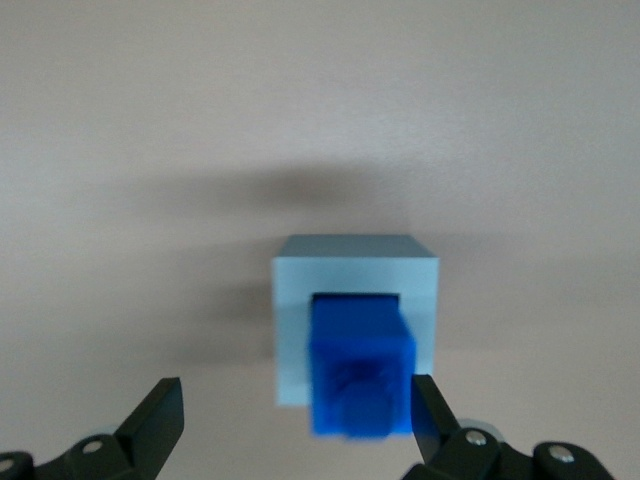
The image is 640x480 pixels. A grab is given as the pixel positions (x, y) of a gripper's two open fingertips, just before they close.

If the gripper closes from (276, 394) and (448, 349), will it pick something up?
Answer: Yes

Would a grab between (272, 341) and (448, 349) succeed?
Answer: Yes

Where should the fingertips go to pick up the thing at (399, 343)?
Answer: [[273, 364], [448, 350]]

